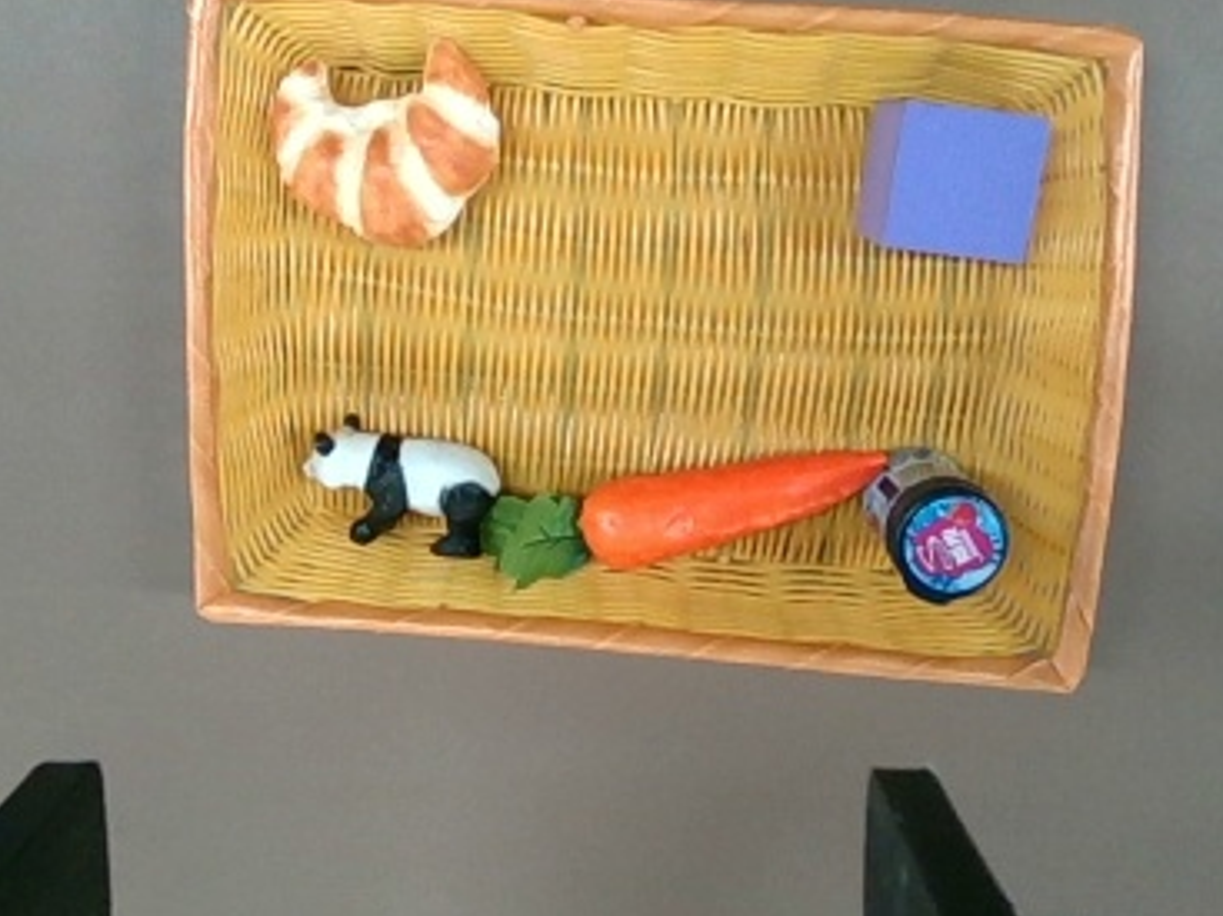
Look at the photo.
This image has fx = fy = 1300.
**Quick check: width of the small jar at pixel (944, 534), in inches? Just the number.**
1.8

**need width of the purple block at pixel (951, 174)
Use inches. Just the number.**
2.9

**How far does the carrot at pixel (678, 511) sit from the toy panda at pixel (411, 474), in inches? Just the number.**
4.8

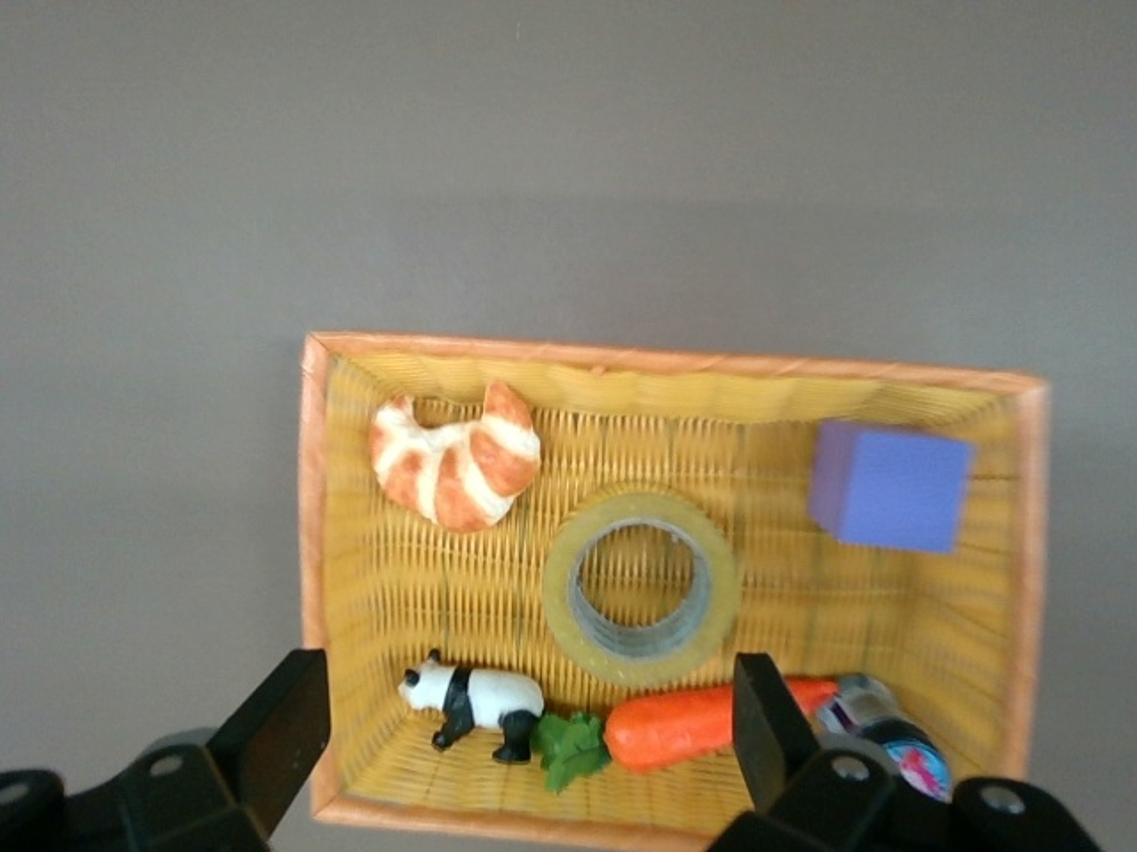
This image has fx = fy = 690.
**How far does the purple block at pixel (890, 487) sit from the croissant at pixel (459, 474), in inches? Just the number.**
9.2

